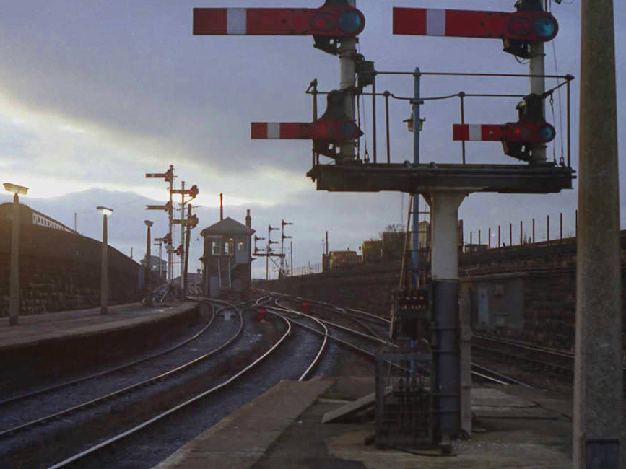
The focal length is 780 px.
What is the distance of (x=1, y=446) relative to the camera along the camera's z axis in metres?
10.0

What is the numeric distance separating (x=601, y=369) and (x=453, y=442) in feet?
16.5

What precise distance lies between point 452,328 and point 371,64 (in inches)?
134

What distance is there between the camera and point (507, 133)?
934cm

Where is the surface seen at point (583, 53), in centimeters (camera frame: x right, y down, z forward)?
(160, -107, 452)

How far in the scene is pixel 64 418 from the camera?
1238 cm

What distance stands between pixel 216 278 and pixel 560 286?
59.4m

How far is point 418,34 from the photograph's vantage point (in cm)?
897

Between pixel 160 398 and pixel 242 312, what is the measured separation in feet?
104

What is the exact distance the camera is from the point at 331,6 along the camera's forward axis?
30.4ft

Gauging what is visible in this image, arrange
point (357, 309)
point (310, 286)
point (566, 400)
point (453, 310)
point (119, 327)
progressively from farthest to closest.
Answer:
point (310, 286)
point (357, 309)
point (119, 327)
point (566, 400)
point (453, 310)

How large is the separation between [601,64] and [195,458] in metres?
6.01

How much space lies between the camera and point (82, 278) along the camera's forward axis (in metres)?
42.7

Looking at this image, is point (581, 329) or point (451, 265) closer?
point (581, 329)

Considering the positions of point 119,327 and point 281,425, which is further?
point 119,327

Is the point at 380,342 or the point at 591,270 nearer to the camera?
the point at 591,270

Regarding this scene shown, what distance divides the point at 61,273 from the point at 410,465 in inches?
1281

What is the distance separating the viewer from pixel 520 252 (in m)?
26.3

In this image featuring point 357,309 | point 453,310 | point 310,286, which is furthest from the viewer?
point 310,286

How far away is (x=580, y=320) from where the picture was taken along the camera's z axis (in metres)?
4.41

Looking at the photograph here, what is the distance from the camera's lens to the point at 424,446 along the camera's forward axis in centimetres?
881

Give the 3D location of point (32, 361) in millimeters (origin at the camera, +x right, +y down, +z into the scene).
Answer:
(-6207, 2817, 17437)

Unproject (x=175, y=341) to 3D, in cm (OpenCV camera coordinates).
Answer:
(-522, 408, 2984)
